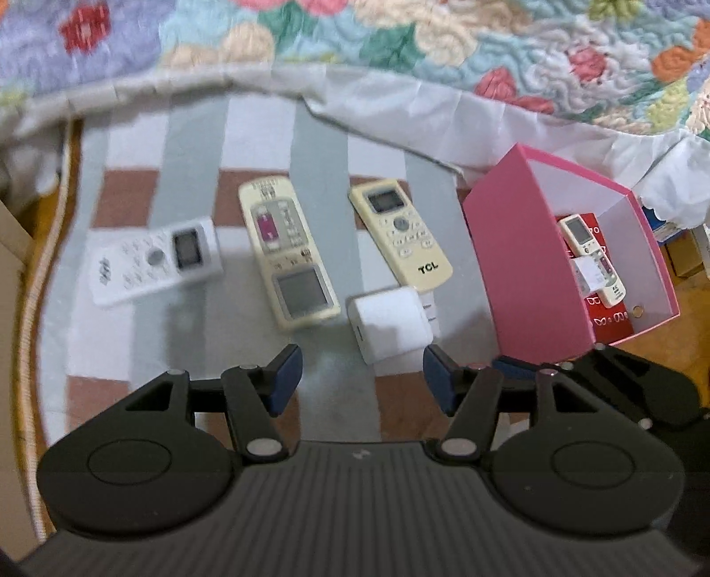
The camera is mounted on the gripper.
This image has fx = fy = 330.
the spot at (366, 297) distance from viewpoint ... 0.260 meters
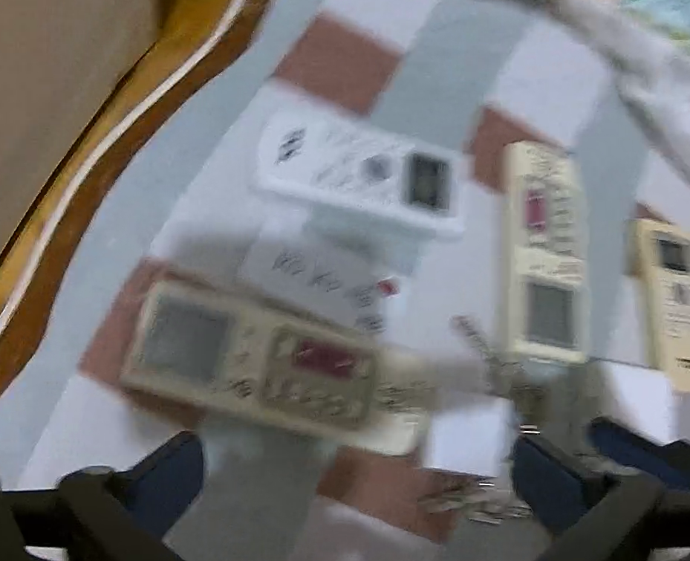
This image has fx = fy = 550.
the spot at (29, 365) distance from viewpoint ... 0.236 meters
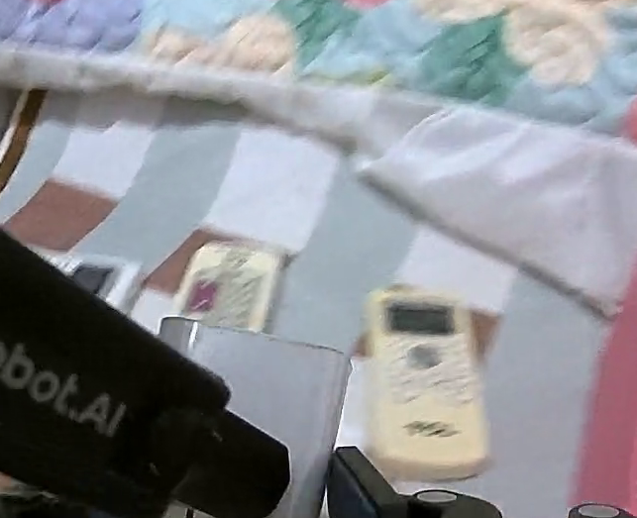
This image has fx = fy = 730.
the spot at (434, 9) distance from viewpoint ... 0.421 meters
